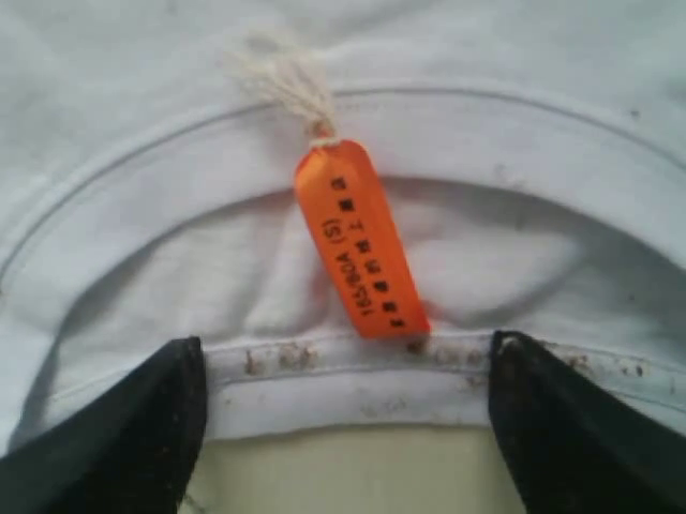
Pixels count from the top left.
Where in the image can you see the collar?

(x=355, y=381)

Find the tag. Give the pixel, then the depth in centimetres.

(x=359, y=241), 10.8 cm

